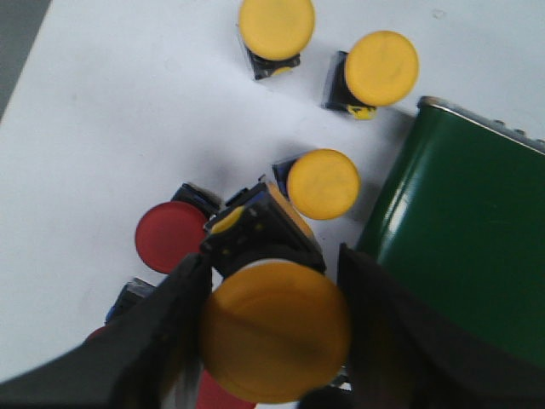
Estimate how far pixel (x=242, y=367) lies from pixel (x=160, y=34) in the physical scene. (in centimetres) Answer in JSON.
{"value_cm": 23.6}

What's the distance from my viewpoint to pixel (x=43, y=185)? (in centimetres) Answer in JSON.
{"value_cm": 27.8}

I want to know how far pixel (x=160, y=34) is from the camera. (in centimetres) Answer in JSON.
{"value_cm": 27.6}

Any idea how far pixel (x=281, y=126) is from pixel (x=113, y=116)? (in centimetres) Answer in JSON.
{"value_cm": 11.2}

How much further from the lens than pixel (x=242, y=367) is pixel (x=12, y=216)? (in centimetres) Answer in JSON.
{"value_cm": 17.9}

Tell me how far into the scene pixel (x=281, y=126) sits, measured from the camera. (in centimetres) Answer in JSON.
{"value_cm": 28.8}

